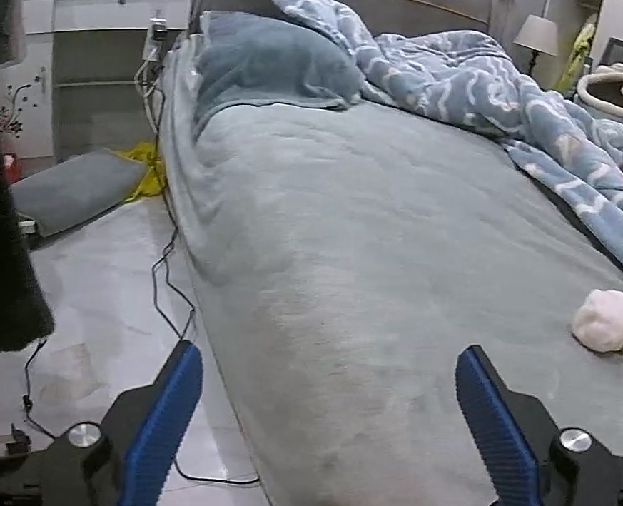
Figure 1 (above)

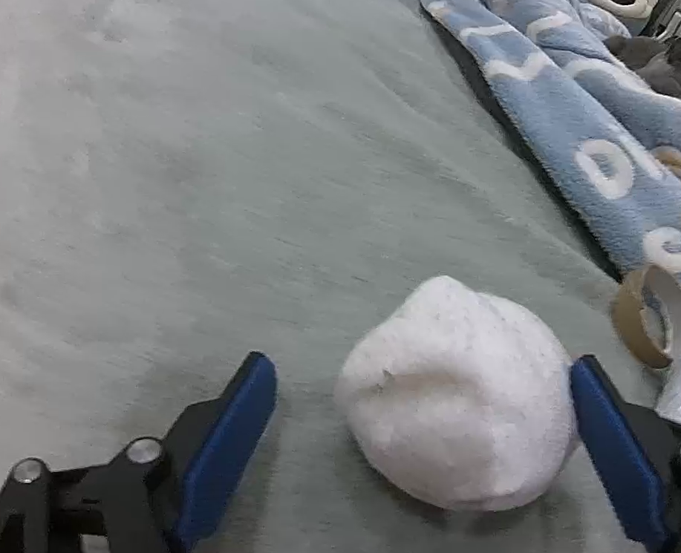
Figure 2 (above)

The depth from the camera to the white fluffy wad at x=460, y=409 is 9.9 cm.
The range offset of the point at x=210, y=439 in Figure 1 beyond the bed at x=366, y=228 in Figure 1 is 19.2 cm.
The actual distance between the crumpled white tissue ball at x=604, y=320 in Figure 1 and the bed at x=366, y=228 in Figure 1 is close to 28.0 cm.
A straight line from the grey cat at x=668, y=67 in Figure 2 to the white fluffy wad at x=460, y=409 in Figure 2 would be 56.5 cm long.
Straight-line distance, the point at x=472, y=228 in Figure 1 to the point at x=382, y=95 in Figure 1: 68.1 cm.
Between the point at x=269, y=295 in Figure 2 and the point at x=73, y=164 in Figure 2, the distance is 10.2 cm.
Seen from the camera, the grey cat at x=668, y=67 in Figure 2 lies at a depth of 41.3 cm.
